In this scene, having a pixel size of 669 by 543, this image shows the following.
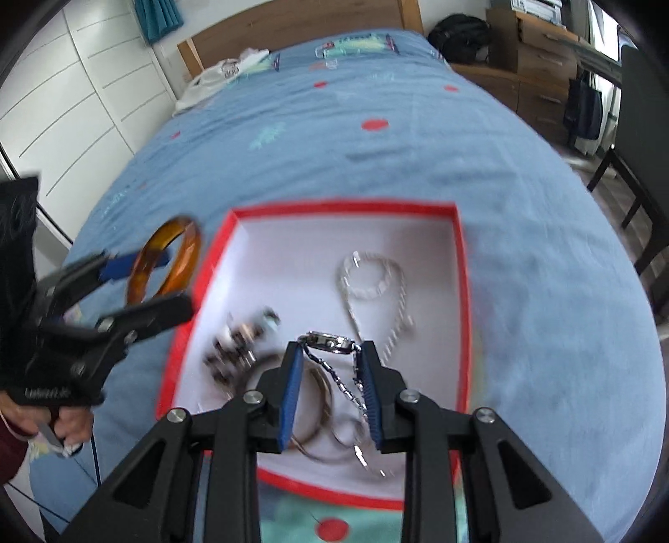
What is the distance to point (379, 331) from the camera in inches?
7.02

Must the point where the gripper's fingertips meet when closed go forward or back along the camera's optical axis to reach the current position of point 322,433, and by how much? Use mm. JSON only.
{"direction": "forward", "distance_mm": 19}

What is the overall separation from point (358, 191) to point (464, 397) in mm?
220

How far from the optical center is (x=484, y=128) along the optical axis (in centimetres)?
29.3

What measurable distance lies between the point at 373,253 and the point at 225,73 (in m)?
1.39

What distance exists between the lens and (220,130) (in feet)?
1.71

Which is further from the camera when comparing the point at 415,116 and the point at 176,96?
the point at 176,96

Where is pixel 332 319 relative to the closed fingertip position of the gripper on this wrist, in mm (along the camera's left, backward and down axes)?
(-1, -63, -8)

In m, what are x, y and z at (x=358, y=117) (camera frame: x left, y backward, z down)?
(-0.048, -0.378, -0.284)

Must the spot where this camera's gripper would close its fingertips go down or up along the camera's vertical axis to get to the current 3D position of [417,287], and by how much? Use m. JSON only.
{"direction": "up", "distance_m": 0.032}

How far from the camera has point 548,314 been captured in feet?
0.46

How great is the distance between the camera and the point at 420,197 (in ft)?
0.77

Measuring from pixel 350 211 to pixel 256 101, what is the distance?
2.168 ft

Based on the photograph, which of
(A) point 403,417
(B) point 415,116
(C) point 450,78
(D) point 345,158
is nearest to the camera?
(A) point 403,417

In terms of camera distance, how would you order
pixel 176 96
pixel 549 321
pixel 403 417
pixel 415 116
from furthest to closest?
pixel 176 96 > pixel 415 116 > pixel 549 321 > pixel 403 417

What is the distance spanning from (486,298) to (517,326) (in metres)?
0.03

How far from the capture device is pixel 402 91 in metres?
0.43

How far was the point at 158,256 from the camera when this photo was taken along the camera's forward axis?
15.6 cm

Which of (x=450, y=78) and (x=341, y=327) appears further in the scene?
(x=450, y=78)

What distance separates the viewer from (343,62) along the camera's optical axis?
0.73 metres

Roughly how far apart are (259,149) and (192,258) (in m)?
0.34

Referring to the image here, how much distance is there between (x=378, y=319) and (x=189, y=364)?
0.518 feet

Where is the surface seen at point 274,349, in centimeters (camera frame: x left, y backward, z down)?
(4.3, -19.0, 5.2)

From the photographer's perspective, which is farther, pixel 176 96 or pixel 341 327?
pixel 176 96

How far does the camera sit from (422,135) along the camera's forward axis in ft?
0.98

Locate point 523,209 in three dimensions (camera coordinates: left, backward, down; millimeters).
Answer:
(-190, -193, -71)

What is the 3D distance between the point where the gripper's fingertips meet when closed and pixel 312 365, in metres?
0.05
